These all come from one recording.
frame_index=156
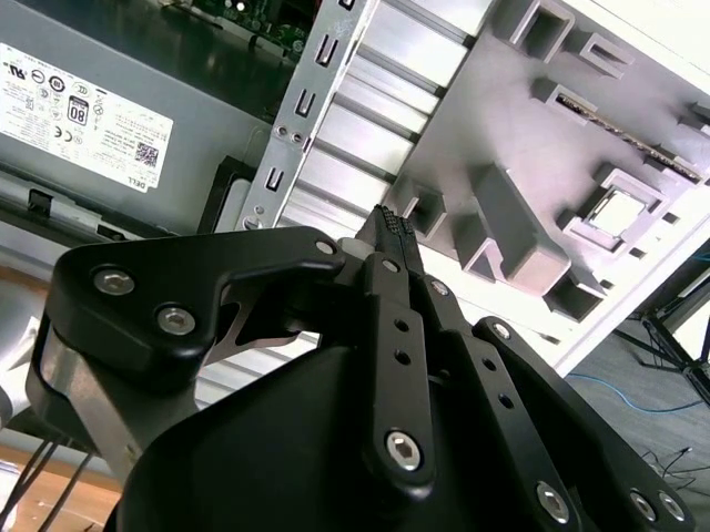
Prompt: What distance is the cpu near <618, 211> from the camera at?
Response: approx. 361 millimeters

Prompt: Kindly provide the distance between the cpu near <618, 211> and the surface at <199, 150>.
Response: approx. 330 millimeters

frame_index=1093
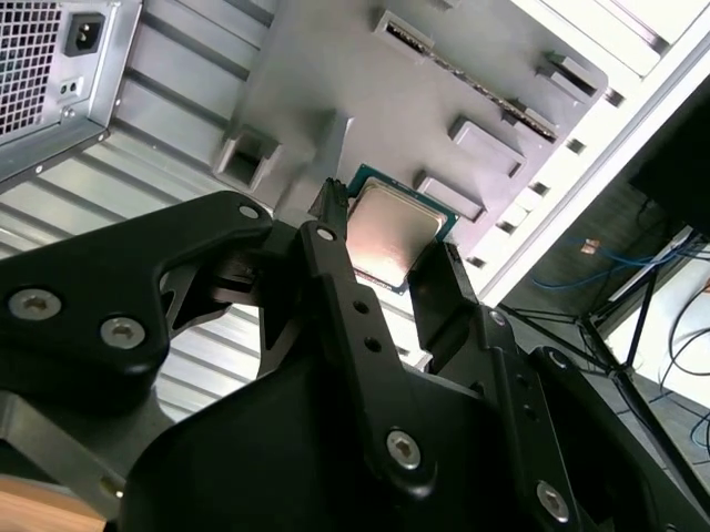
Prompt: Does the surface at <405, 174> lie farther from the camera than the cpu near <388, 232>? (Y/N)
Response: Y

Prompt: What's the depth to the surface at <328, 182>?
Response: approx. 150 millimeters

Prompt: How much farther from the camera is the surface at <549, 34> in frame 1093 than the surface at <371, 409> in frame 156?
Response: 219 millimeters

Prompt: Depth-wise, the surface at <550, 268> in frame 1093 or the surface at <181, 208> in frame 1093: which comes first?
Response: the surface at <181, 208> in frame 1093

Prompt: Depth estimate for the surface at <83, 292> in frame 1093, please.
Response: approx. 67 millimeters

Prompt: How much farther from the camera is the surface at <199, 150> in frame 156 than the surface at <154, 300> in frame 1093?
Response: 138 millimeters

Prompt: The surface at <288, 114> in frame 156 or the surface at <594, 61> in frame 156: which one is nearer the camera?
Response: the surface at <288, 114> in frame 156

